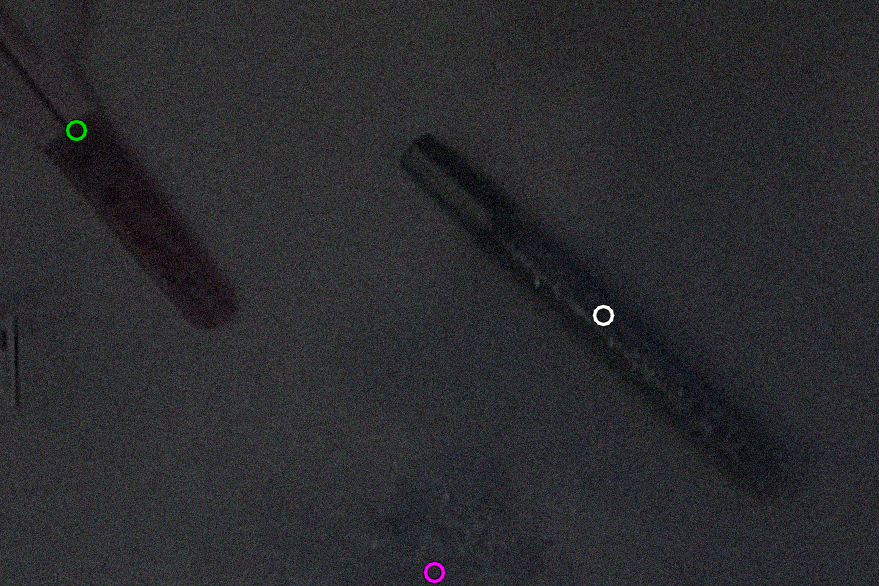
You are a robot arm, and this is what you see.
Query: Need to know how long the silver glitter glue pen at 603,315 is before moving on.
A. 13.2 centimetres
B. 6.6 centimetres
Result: A
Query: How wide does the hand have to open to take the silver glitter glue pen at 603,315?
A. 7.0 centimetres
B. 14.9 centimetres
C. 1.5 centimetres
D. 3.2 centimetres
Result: C
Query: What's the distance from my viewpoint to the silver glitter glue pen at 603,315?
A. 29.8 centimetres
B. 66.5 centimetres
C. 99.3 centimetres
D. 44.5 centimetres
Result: A
